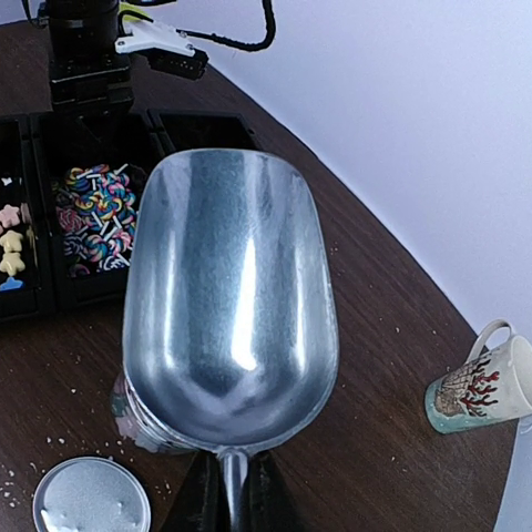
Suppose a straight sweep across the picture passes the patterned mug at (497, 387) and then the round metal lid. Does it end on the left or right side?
Left

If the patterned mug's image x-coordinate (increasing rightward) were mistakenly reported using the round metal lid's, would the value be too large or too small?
Too small

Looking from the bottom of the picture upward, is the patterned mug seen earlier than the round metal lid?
No

